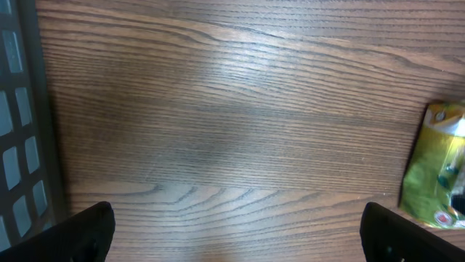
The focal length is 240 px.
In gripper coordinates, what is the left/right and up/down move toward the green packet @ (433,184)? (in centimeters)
It's 22.0 cm right and 9.3 cm down.
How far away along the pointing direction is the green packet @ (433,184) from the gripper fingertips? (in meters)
0.135 m ahead.
